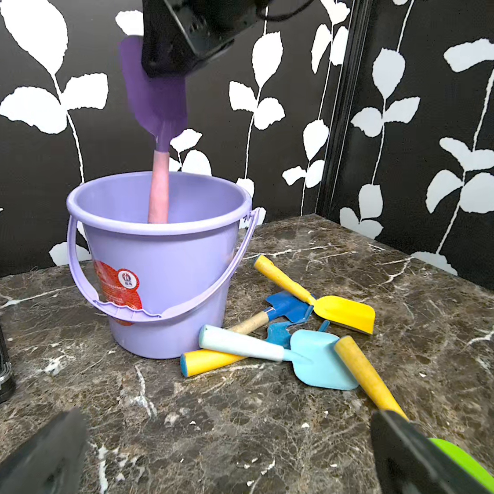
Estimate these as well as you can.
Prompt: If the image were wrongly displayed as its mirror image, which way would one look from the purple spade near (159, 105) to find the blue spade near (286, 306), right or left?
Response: Left.

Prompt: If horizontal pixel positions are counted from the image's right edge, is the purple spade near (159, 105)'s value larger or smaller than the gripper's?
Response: Larger.

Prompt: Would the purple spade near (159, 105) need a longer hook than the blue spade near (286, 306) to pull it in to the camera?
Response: No.

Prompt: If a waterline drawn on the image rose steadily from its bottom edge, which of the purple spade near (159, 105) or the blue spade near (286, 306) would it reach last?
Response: The purple spade.

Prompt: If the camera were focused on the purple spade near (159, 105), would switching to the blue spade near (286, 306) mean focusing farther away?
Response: Yes.

